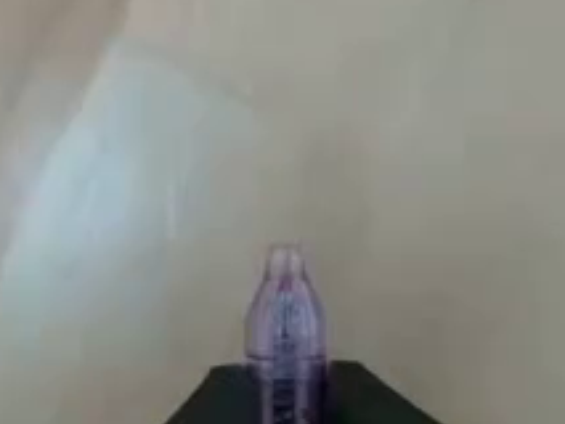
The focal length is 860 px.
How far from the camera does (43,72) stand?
123 millimetres

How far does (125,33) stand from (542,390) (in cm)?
7.7

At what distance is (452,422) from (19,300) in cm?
6.3

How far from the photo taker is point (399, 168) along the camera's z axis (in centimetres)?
12.2

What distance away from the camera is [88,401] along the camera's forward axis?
0.119 metres

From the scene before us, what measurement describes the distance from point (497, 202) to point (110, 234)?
0.178ft

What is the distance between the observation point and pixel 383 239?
0.121m

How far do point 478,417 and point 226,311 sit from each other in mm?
38

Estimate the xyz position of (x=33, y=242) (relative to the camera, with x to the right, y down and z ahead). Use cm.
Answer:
(-3.6, 0.4, 12.1)

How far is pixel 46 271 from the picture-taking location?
0.121 meters

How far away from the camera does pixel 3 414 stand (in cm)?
11.9

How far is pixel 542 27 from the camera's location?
0.404 feet

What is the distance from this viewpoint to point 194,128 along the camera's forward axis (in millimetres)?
122

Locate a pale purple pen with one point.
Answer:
(279, 316)

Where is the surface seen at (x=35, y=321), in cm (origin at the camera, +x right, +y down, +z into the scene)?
(-3.5, 1.6, 12.0)
